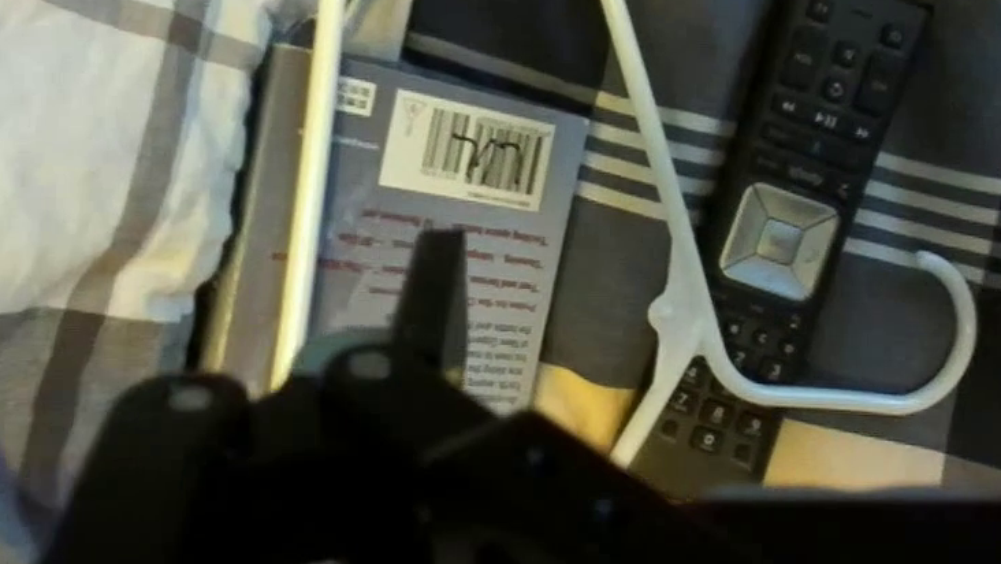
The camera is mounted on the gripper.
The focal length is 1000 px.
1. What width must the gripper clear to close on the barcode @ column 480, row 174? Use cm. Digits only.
2.1
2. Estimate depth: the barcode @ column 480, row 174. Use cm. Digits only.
30.9
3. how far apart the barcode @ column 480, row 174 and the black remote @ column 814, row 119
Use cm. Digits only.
11.3
